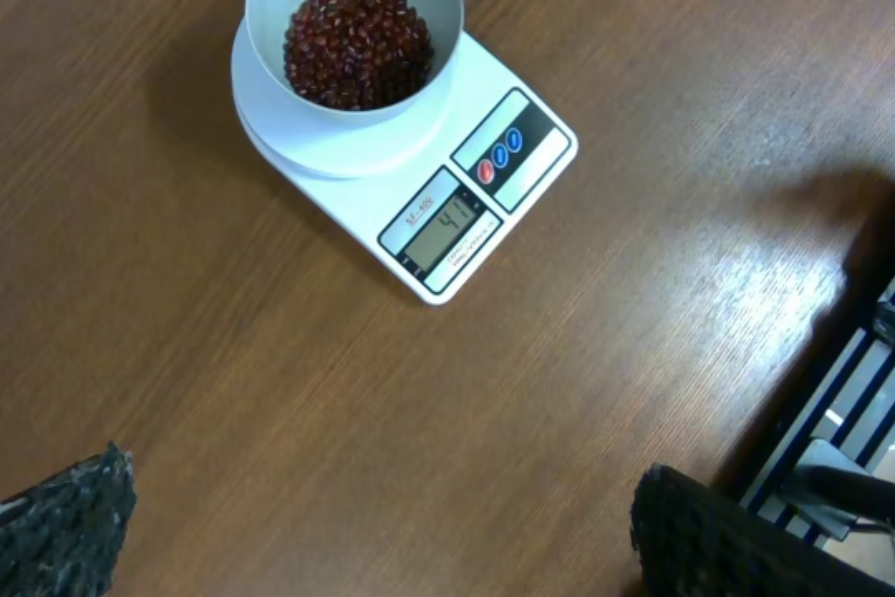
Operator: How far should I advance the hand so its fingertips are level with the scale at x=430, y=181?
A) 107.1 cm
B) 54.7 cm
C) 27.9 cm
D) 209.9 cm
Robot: C)
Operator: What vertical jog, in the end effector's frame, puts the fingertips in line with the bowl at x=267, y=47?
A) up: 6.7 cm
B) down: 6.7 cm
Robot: A)
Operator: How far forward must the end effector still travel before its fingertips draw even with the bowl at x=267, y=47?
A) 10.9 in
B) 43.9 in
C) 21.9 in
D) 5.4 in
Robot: A)
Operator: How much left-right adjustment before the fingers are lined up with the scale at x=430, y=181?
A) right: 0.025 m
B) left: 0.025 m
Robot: A)
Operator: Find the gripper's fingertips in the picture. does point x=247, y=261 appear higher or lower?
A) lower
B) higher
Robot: B)
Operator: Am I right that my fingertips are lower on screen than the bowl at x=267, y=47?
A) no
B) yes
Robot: B)
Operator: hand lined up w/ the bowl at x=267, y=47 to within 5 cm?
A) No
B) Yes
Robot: A)
